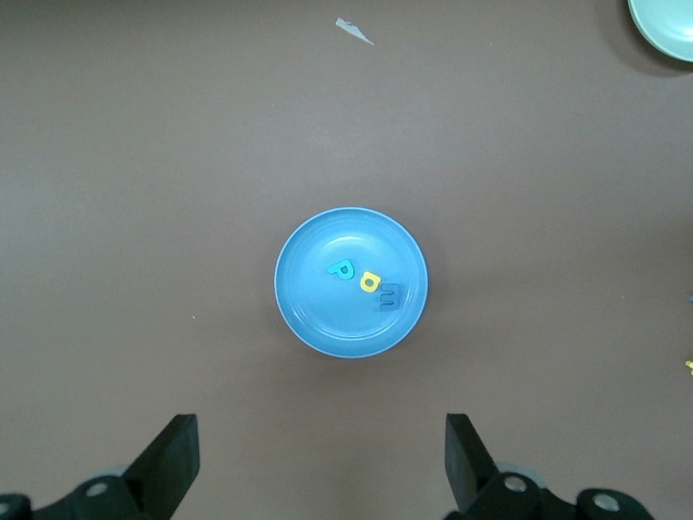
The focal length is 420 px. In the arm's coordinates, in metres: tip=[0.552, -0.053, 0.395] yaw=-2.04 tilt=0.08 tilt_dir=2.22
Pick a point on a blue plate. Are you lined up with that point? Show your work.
Blue plate: at (350, 275)
Going straight down, the gripper lands at: (352, 263)
Error right in the picture ≈ -0.004 m
Error up in the picture ≈ -0.016 m
Picture right, in the arm's axes = (cos(yaw), sin(yaw)) = (cos(-2.04), sin(-2.04)) = (-0.452, -0.892)
Picture up, in the arm's axes = (-sin(yaw), cos(yaw)) = (0.892, -0.452)
Move = error right × picture right + error up × picture up = -0.004 × (-0.452, -0.892) + (-0.016) × (0.892, -0.452) = (-0.012, 0.011) m
New position = tip + move = (0.552, -0.053) + (-0.012, 0.011) = (0.540, -0.042) m
Distance to move = √((-0.012)² + 0.011²) = 0.016 m
Lined up (within 0.02 m)? 0.016 < 0.02, so yes
